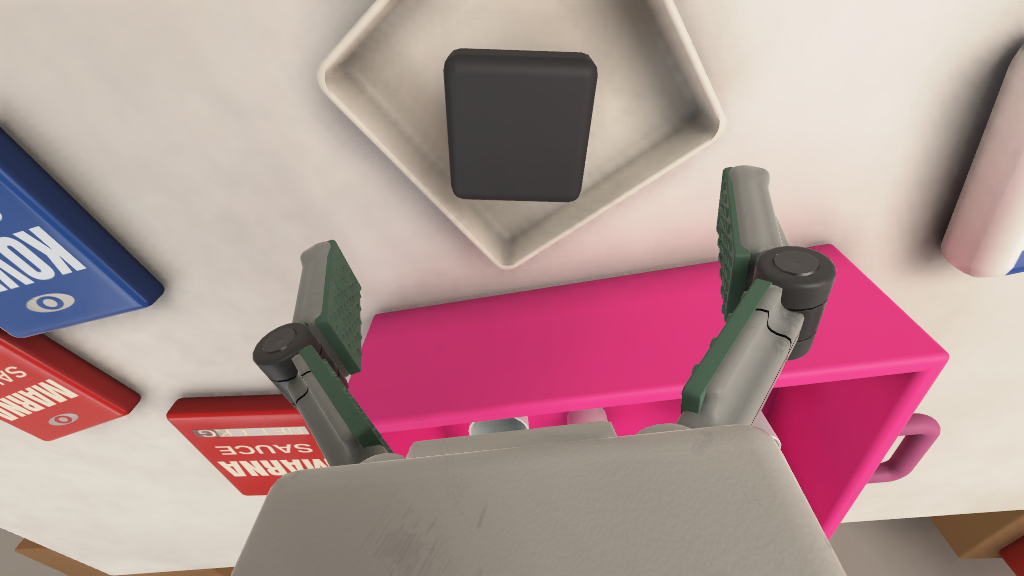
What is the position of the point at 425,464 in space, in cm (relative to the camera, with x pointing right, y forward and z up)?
(-1.3, 6.3, -2.6)

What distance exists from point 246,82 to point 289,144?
0.147 feet

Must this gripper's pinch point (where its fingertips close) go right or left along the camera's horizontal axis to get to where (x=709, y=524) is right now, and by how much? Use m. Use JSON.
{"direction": "right", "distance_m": 0.019}

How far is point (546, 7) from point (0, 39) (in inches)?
13.69

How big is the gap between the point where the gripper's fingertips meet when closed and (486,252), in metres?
0.160

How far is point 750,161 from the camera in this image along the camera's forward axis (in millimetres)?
315

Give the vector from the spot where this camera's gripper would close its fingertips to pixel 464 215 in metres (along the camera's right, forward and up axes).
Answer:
(-0.039, 0.154, 0.033)

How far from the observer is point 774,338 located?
0.091m

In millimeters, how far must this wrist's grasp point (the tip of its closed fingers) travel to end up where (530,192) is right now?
101

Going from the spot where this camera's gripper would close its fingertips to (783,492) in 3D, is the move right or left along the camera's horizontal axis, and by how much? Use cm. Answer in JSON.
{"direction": "right", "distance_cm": 2.8}

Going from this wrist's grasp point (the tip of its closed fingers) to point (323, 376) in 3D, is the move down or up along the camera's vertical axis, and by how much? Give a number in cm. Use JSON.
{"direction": "down", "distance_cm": 4.2}

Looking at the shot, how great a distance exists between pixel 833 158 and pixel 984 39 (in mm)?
96

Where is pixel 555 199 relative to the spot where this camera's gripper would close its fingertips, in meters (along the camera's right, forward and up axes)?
(0.022, 0.098, 0.033)

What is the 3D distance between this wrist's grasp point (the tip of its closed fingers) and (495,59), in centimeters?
10.8

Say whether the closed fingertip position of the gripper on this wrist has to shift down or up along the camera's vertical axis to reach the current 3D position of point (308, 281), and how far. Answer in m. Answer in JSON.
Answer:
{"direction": "down", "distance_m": 0.018}

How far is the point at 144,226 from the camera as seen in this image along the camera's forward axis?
0.355 metres

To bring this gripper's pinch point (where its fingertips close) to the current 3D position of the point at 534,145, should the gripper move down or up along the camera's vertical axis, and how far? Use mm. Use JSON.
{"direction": "up", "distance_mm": 59}

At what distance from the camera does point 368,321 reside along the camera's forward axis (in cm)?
42.3

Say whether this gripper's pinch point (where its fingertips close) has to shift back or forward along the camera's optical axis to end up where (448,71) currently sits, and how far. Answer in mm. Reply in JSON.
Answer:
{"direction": "forward", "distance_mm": 55}

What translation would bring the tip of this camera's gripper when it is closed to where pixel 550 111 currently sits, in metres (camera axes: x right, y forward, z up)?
(0.016, 0.065, 0.073)
